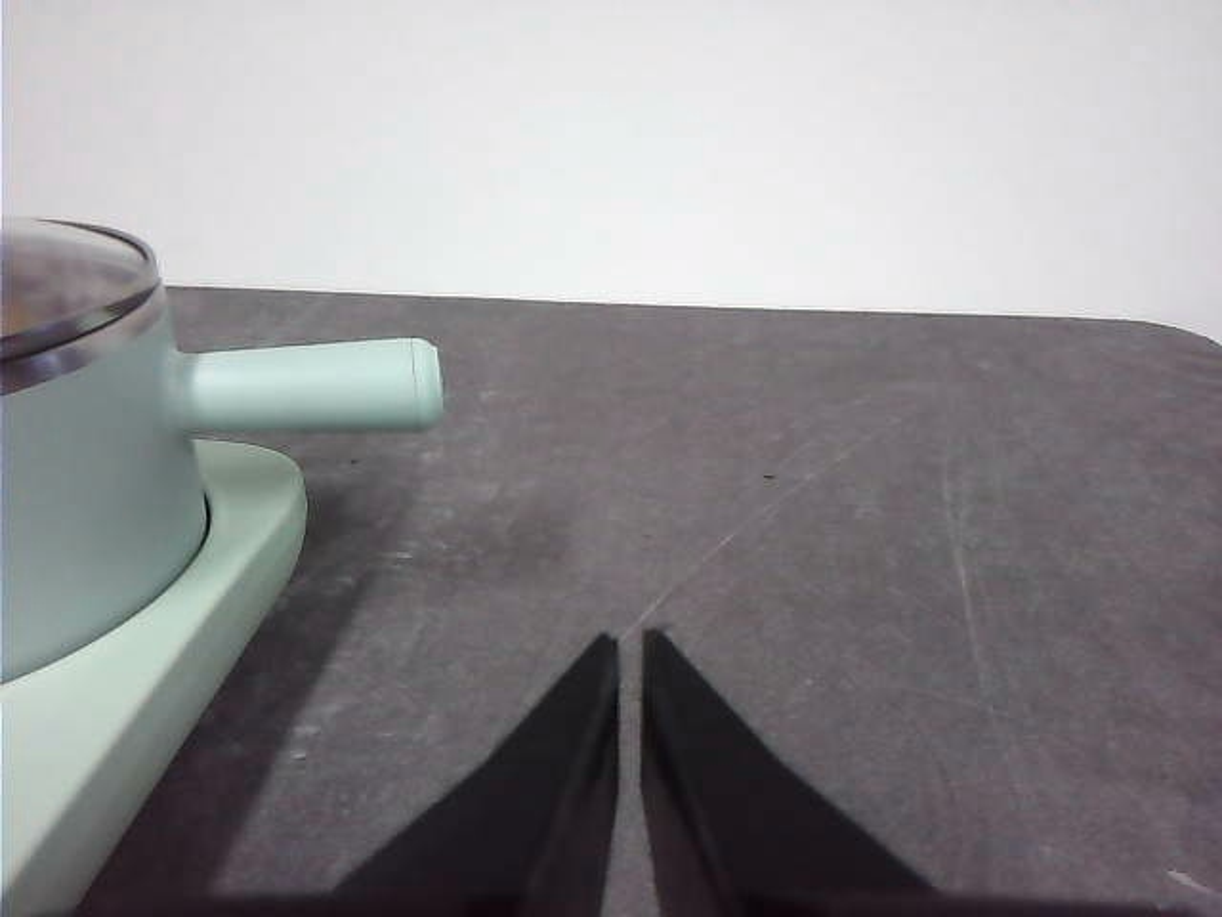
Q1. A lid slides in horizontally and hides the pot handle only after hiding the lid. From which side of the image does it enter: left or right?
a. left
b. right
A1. a.

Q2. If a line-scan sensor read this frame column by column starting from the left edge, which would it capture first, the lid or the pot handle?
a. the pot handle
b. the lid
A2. b.

